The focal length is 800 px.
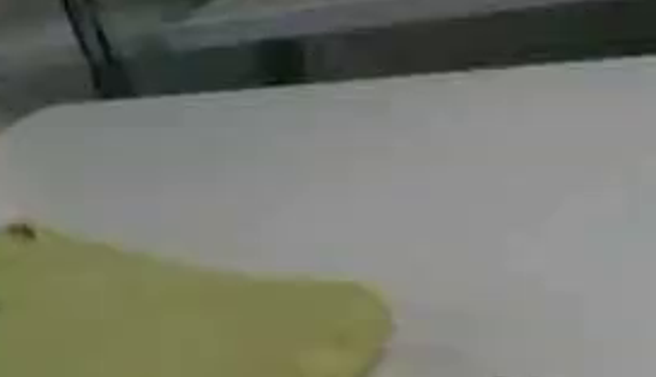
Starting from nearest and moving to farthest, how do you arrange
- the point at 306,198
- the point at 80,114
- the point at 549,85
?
the point at 306,198, the point at 549,85, the point at 80,114

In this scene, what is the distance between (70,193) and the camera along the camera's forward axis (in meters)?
0.532

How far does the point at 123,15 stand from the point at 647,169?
2.938ft

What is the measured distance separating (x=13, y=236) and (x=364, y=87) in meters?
0.251

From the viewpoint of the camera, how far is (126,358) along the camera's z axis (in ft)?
1.115

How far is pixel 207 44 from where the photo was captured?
1146 mm

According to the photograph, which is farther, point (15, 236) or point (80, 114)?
point (80, 114)

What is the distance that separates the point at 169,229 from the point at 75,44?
86.9 centimetres

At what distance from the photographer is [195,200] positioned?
469 mm

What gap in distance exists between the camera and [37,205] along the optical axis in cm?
52.9

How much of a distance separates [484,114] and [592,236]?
6.06 inches

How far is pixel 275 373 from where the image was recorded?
30.6cm

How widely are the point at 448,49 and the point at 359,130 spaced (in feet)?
2.924

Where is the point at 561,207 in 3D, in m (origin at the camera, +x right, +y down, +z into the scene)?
(0.106, 0.009, 0.361)

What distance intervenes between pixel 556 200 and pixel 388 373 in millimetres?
128

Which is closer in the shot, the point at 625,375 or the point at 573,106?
the point at 625,375

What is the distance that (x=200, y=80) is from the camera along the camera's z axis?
1271mm

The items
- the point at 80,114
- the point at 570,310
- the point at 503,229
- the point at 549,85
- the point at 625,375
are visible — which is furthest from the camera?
the point at 80,114

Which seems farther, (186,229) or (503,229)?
(186,229)

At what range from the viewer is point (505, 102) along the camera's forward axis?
0.479 m

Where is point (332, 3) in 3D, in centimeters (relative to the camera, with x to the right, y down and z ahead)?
(0.6, -23.8, 105.1)

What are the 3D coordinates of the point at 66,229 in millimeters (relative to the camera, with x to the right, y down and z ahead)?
(-158, 25, 480)

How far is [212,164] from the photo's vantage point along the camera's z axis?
0.511 meters
